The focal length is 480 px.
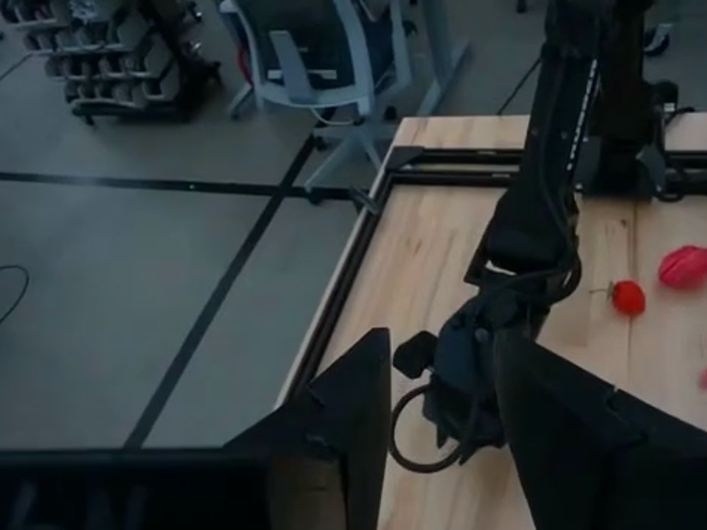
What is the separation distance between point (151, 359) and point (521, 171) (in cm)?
183.4

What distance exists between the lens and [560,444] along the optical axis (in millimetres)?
70

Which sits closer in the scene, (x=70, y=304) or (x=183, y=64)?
(x=70, y=304)

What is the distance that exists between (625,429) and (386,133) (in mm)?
2293

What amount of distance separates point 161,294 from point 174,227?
416mm

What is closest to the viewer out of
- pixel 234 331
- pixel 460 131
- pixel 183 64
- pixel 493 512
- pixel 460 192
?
pixel 493 512

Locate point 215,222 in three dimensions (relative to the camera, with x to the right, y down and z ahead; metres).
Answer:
(-0.647, -0.200, 2.347)

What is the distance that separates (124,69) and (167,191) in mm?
819

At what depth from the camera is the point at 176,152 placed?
286.1cm

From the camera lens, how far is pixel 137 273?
7.478ft

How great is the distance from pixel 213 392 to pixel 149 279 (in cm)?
75.0

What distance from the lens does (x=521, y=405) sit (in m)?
0.086

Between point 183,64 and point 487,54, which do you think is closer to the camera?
point 487,54

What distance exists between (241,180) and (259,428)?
2.537 m

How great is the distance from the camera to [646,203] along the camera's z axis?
672 millimetres

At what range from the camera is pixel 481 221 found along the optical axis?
74.6 centimetres

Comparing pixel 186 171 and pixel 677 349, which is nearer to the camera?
pixel 677 349

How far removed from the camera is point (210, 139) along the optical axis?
285.4cm

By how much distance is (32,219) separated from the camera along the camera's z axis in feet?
9.291

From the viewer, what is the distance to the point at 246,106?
2976 millimetres

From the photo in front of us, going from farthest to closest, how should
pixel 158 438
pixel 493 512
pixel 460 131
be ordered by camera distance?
pixel 158 438 → pixel 460 131 → pixel 493 512

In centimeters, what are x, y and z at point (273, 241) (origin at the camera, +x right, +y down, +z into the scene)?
(-34.4, -10.0, 214.3)

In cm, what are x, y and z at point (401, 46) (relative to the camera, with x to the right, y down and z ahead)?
(17.1, -77.4, 170.4)
